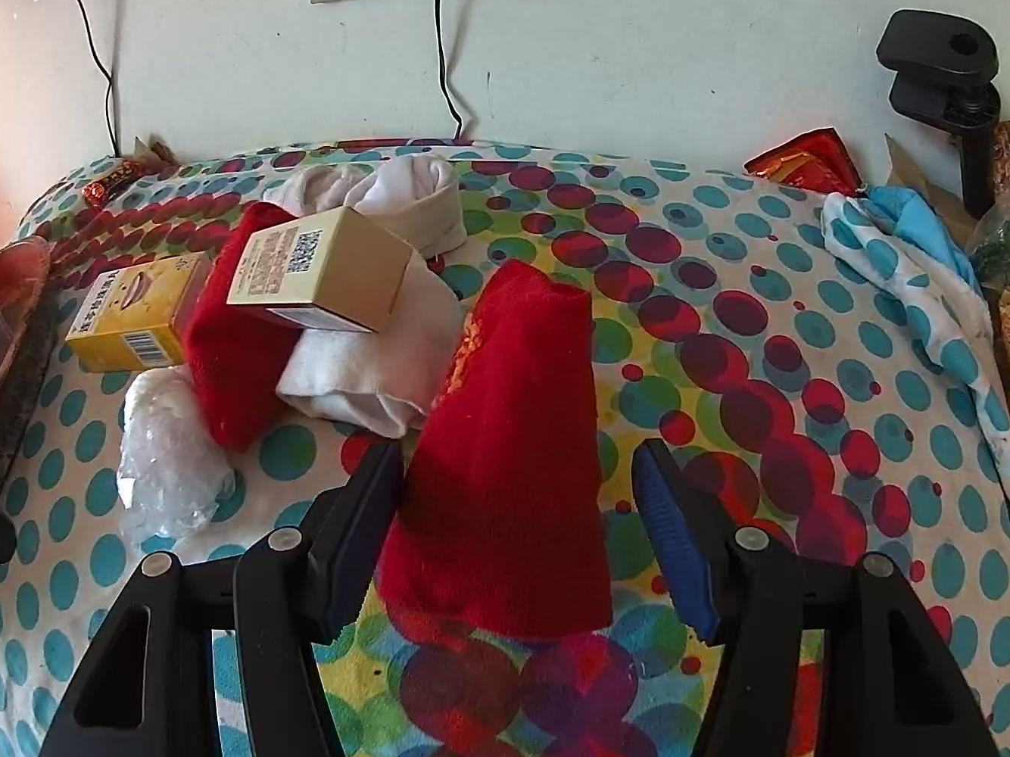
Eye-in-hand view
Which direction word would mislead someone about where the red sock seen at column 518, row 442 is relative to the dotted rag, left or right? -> right
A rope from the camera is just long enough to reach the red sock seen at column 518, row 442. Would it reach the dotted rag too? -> no
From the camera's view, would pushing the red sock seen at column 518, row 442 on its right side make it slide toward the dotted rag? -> no
